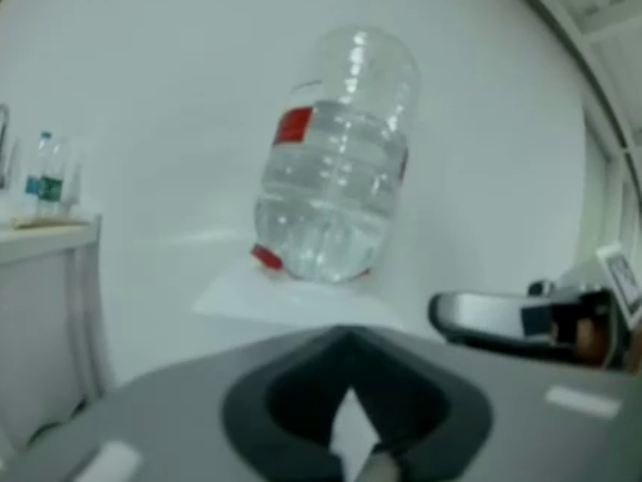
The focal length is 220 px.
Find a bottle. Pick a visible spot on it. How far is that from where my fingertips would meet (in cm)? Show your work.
Where the fingertips would meet: pixel (364, 317), depth ≈ 11.0 cm
Bottle: pixel (338, 158), depth ≈ 30.6 cm
Forward = object depth − fingertip depth = 30.6 − 11.0 = 19.6 cm
Right of the fingertips ≈ -2.3 cm
Down from the fingertips ≈ -13.2 cm
Total distance = √(forward² + right² + down²) = √(19.6² + (-2.3)² + (-13.2)²) = 23.7 cm
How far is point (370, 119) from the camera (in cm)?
32.1
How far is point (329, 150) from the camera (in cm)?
30.3
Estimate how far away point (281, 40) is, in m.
0.53
